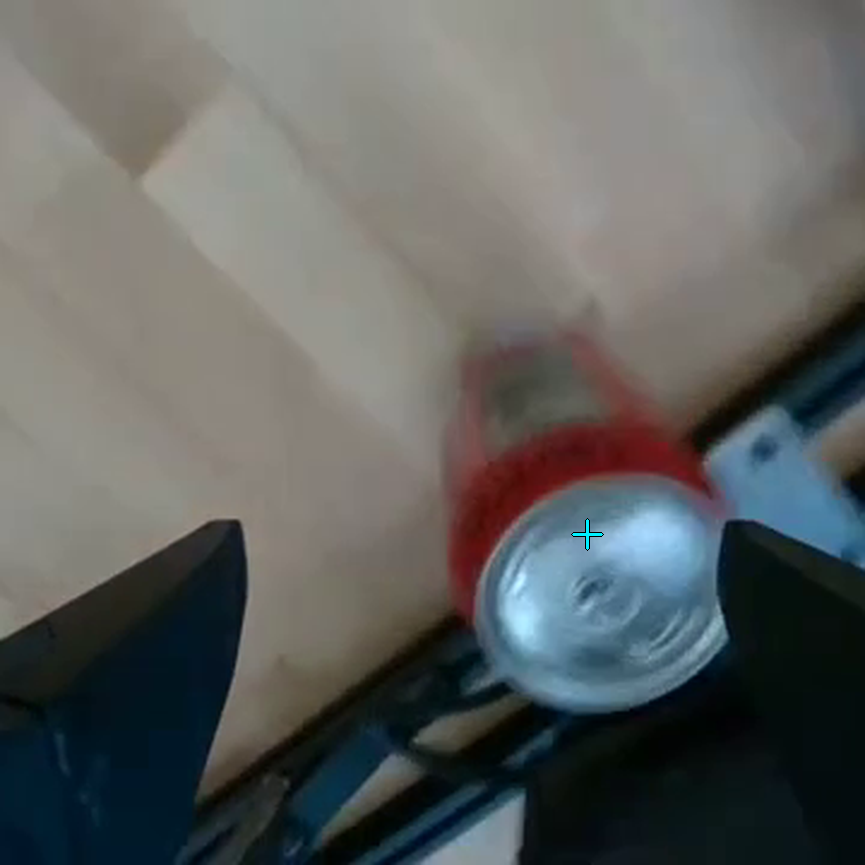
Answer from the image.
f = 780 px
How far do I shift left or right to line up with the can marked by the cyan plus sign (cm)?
right: 2.4

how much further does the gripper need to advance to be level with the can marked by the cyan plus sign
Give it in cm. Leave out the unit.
4.4

